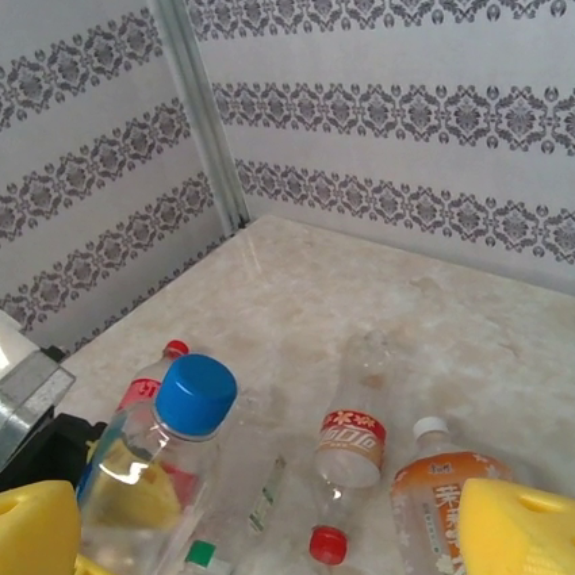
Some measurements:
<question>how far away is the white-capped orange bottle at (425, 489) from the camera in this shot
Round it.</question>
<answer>16 inches</answer>
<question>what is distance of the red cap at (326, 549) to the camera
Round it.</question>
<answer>17 inches</answer>
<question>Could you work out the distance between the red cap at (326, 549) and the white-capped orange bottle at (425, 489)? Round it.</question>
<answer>4 inches</answer>
